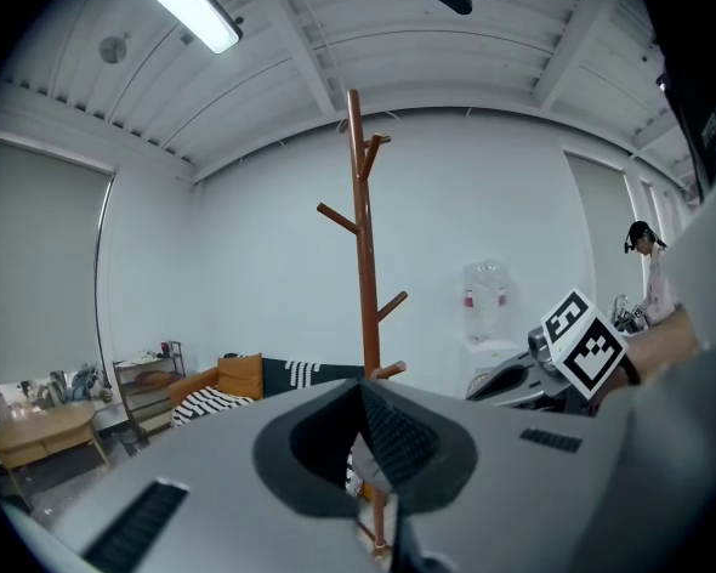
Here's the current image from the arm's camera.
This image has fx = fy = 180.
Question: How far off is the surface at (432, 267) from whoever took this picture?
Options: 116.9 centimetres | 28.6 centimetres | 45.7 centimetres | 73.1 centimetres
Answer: 116.9 centimetres

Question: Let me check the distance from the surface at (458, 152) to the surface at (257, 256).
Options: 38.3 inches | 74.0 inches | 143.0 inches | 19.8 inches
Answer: 74.0 inches

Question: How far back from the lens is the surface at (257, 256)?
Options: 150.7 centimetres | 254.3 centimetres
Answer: 150.7 centimetres

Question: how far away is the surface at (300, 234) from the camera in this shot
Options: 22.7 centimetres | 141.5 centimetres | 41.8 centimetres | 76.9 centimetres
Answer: 141.5 centimetres

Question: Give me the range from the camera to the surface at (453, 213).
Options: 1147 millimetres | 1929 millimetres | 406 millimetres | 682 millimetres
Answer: 1147 millimetres

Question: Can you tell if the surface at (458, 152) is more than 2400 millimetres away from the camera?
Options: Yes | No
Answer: No

